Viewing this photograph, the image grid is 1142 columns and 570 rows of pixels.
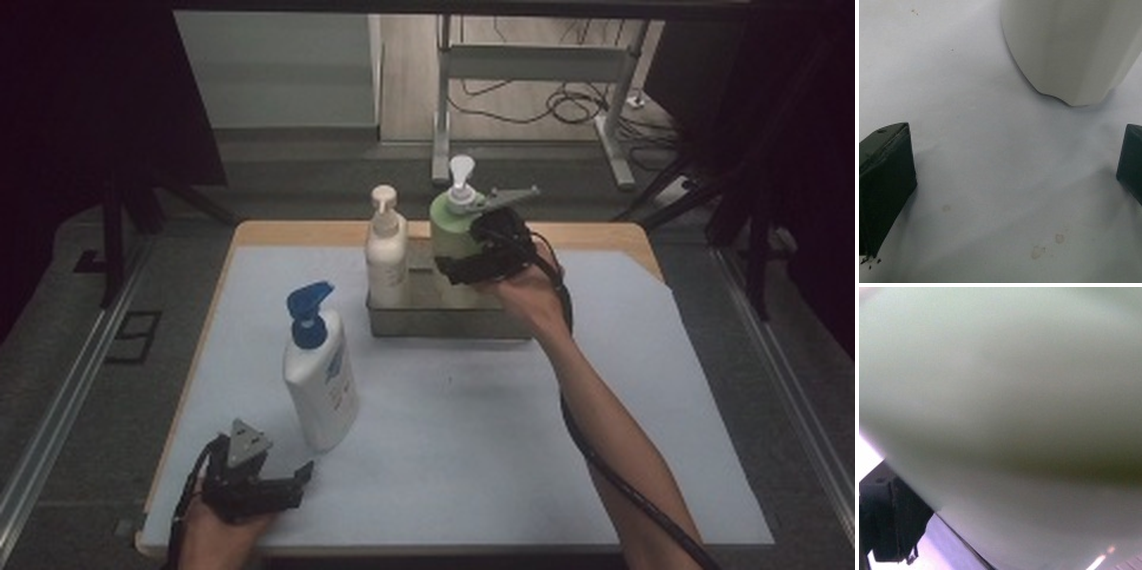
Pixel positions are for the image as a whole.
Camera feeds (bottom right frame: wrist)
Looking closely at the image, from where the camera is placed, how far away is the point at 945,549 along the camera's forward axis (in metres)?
0.234

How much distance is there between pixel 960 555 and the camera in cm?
23.1

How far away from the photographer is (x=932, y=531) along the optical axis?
24.3 cm

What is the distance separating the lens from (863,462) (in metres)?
0.286
